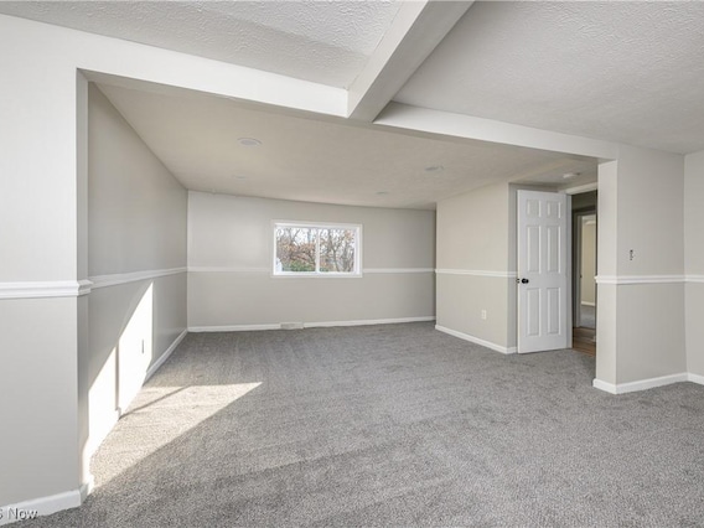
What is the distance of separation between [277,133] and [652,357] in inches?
151

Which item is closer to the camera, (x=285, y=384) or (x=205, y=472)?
(x=205, y=472)

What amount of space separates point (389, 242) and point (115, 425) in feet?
15.5

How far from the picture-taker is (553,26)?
1354 mm

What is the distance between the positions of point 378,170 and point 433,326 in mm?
3194

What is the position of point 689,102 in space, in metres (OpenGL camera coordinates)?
(2.12, 1.02, -1.97)

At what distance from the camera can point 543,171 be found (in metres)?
3.52

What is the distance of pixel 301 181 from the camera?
4.14 meters

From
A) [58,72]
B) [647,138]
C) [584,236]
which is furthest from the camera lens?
[584,236]

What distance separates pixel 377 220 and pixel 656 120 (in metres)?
4.14

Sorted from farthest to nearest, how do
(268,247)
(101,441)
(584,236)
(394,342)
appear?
(584,236), (268,247), (394,342), (101,441)

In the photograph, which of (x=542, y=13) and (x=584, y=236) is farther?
(x=584, y=236)

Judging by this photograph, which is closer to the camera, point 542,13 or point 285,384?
point 542,13

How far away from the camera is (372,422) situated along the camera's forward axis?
7.51 ft

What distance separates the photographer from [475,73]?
5.68ft

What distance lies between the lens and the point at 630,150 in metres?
2.76

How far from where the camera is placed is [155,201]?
327cm

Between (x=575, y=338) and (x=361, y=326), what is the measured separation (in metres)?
3.29

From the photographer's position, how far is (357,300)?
590 cm

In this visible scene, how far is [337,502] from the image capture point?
1.53 metres

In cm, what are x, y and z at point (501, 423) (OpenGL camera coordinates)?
(104, -111, -224)

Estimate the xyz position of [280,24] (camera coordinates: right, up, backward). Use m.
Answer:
(-0.31, 1.04, -1.44)

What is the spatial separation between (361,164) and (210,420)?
260 cm
